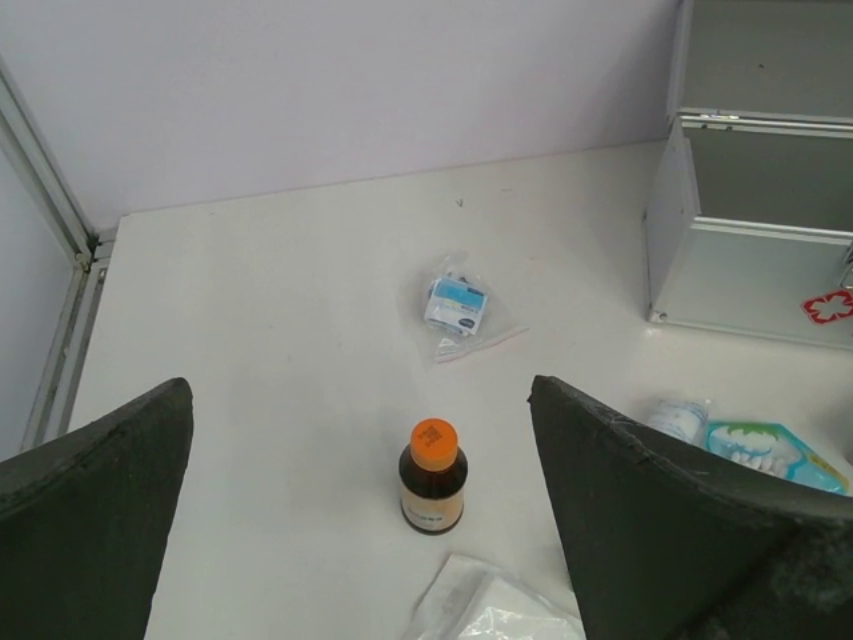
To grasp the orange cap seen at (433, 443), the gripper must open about 2.8 cm.
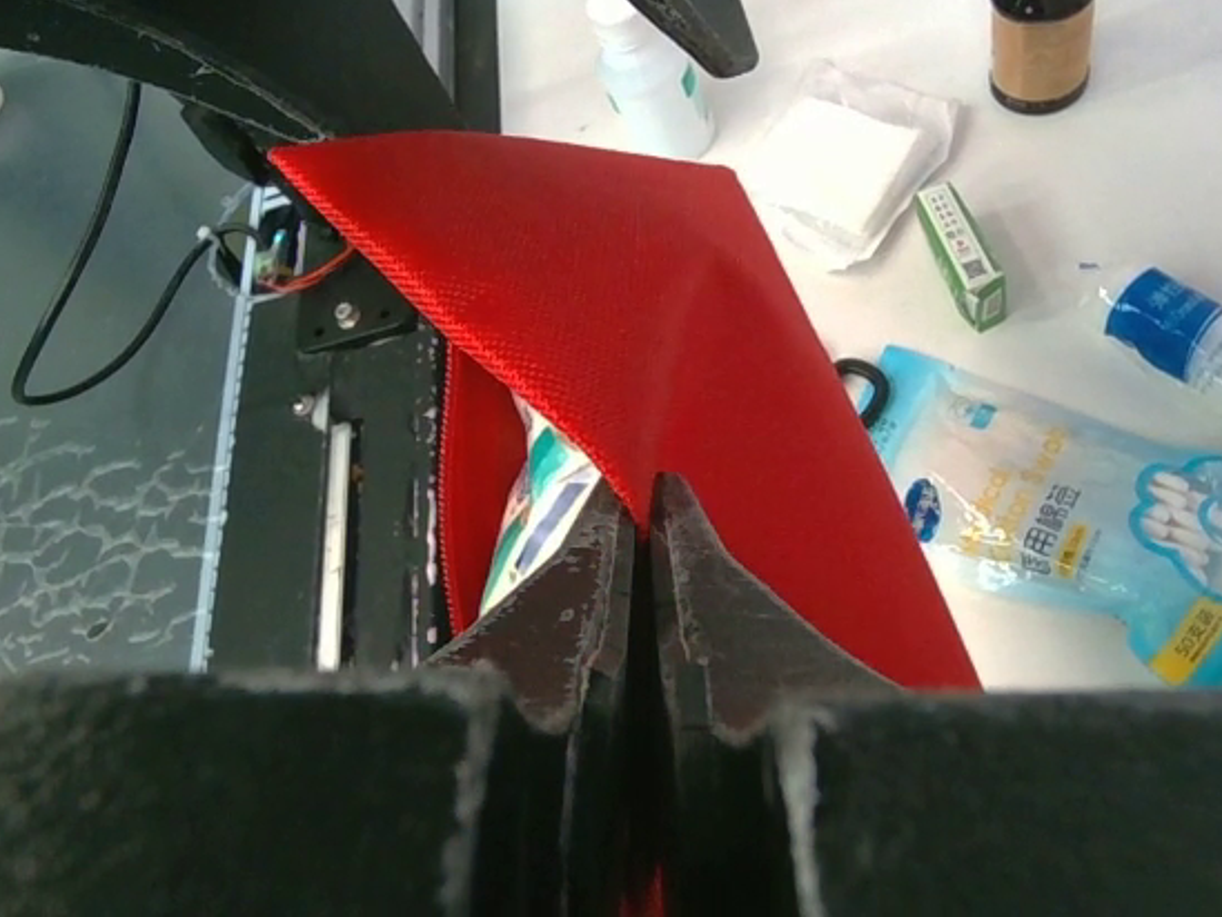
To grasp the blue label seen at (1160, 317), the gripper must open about 3.2 cm.
